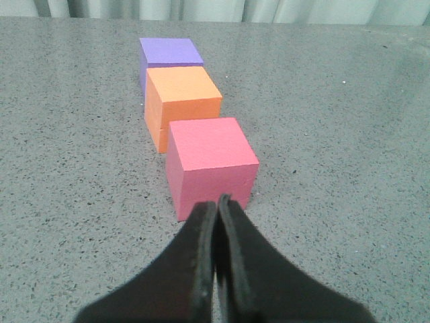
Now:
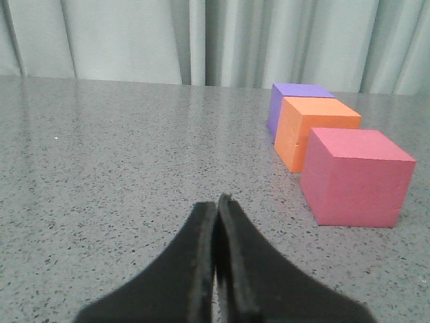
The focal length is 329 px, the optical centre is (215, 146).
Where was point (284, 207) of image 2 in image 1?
[147, 204]
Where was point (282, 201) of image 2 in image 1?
[146, 196]
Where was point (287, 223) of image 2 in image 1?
[148, 225]
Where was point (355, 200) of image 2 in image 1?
[208, 199]
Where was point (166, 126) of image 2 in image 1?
[16, 95]
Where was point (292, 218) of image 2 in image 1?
[153, 217]
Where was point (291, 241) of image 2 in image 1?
[149, 248]
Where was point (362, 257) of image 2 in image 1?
hidden
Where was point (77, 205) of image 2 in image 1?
out of view
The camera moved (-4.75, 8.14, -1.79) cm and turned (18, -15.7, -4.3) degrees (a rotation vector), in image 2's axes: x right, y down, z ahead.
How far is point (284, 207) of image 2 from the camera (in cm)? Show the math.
In image 1: (147, 204)
Lens distortion: small
Without the rotation = (147, 204) rotated by (-18, 15.7, 4.3) degrees = (228, 316)
Disparity in y = 316 - 207 = 109 px
Pixels from centre = 316 - 146 = 170 px
Depth = (focal length * move down - pixels from centre * move ahead) / disparity = (329 * 8.14 - 170 * (-1.79)) / 109 = (2678.06 - (-304.3)) / 109 = 2982.36 / 109 = 27.4 cm
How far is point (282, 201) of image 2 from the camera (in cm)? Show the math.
In image 1: (146, 196)
Lens distortion: small
Without the rotation = (146, 196) rotated by (-18, 15.7, 4.3) degrees = (228, 307)
Disparity in y = 307 - 201 = 106 px
Pixels from centre = 307 - 146 = 161 px
Depth = (focal length * move down - pixels from centre * move ahead) / disparity = (329 * 8.14 - 161 * (-1.79)) / 106 = (2678.06 - (-288.19)) / 106 = 2966.25 / 106 = 28.0 cm
